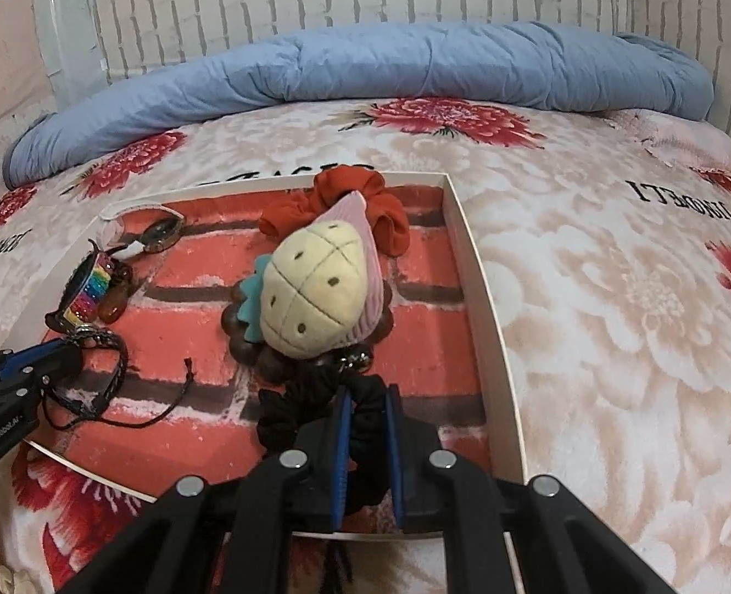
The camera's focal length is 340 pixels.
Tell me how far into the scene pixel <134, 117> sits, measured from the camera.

The depth is 53.3cm.

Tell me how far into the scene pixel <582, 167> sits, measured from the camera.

The depth is 33.4cm.

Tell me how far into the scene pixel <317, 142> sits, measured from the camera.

The depth is 38.6cm.

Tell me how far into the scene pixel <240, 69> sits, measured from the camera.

The depth is 51.4cm.

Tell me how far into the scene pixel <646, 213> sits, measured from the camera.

The depth is 26.3cm.

